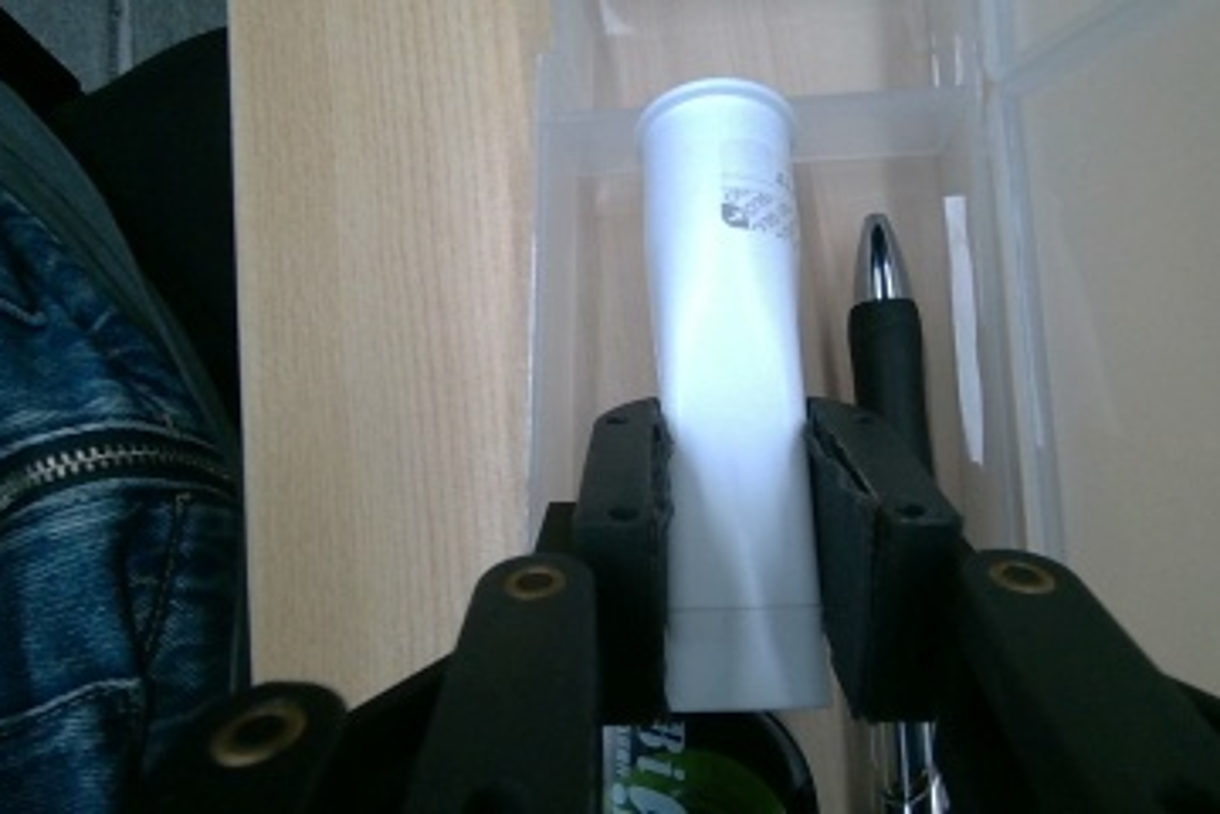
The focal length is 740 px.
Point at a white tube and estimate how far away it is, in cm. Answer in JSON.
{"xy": [713, 130], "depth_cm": 10.1}
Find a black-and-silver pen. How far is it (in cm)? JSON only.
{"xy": [889, 354], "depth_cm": 11.8}
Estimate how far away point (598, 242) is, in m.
0.138
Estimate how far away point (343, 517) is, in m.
0.135
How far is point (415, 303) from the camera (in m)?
0.140
